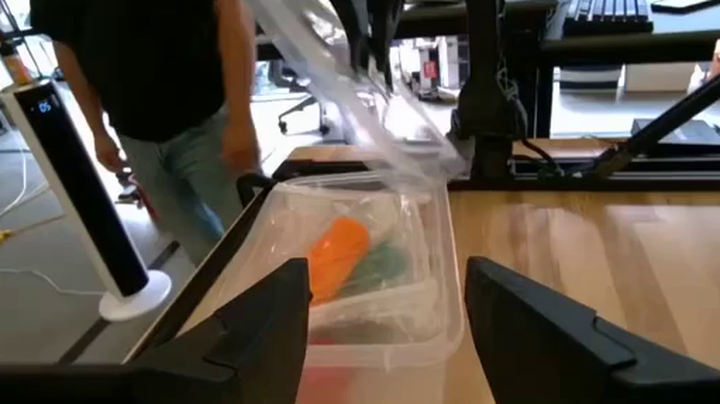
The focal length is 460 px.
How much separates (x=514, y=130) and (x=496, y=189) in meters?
0.096

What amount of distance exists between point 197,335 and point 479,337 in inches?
2.40

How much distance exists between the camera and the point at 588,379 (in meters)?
0.063

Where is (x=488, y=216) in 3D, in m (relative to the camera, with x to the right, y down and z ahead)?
(0.181, 0.020, 0.658)

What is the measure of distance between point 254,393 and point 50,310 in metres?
2.382

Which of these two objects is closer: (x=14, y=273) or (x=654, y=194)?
(x=654, y=194)

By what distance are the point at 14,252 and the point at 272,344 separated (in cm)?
308.6

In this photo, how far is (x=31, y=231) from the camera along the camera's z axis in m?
2.647

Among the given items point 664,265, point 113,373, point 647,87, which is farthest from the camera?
point 647,87

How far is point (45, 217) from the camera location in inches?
107.97

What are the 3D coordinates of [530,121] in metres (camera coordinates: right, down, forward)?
(0.386, -0.183, 1.056)

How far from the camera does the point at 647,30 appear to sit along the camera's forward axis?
866 mm

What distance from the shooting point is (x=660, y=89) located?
3.100 m

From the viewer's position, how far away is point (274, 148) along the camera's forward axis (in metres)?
3.119

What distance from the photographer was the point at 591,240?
58.3cm

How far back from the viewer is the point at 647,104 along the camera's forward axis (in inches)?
114.68

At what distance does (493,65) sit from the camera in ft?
1.989

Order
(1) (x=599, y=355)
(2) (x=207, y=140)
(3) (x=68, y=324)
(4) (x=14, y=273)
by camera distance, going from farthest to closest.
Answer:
(4) (x=14, y=273) → (3) (x=68, y=324) → (2) (x=207, y=140) → (1) (x=599, y=355)

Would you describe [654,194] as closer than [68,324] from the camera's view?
Yes

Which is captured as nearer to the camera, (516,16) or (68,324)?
(516,16)

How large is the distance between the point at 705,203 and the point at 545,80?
1.613ft

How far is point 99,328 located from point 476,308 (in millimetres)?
2085

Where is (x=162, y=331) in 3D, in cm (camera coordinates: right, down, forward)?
(-23.7, 15.6, 53.3)
